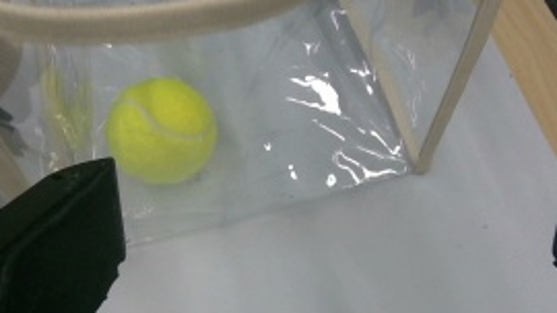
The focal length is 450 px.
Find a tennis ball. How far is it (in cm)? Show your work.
Pixel: (159, 122)
Opposite edges: (138, 86), (185, 179)
Span in the image = √((185 − 138)² + (179 − 86)²) = 104 px
True span ≈ 6.3 cm
Depth = focal length × true span / span in the image = 450 × 6.3 / 104 = 27.3 cm
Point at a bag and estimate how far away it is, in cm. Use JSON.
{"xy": [364, 25], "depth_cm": 38.1}
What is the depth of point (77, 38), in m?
0.102
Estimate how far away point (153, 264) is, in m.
0.285
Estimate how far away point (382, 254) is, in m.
0.307
